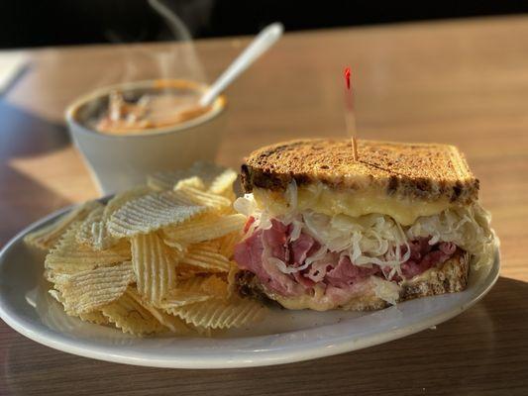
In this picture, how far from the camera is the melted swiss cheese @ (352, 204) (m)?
Roughly 0.583 metres.

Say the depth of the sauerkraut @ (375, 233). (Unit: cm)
Depth: 58.5 centimetres.

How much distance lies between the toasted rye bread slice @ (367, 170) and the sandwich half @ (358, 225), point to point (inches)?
roughly 1.2 inches

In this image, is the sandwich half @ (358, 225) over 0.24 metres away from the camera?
Yes.

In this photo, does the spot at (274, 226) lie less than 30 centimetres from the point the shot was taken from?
No.

